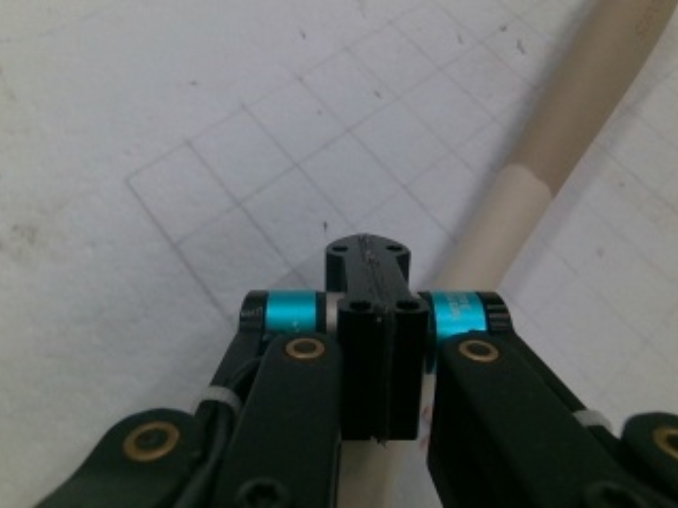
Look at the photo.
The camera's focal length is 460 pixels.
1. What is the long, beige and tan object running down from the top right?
It is a smooth round rod, like a stick or a handle.
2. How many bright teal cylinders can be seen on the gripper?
There are two bright teal cylinders on the gripper.
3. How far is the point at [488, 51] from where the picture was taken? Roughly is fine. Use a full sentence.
Measured from the camera, the point at [488, 51] is 6 inches away.
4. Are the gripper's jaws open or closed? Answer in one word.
Closed
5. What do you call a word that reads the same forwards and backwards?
A palindrome
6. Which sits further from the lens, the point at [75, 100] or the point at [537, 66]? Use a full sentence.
Given the point at [537, 66] and the point at [75, 100], the farther one from the lens is the point at [537, 66].
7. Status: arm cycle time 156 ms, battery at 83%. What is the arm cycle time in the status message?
156 ms
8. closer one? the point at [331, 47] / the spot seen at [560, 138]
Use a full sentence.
Of the point at [331, 47] and the spot seen at [560, 138], the camera is closer to the spot seen at [560, 138].
